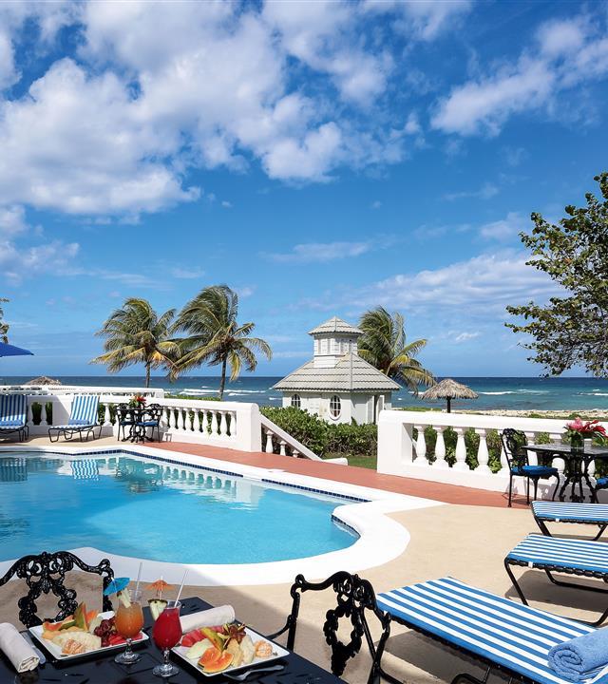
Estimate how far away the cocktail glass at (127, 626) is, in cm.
331.1
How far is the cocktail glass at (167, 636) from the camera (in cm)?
314.6
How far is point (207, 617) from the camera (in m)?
3.658
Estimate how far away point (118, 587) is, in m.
3.650
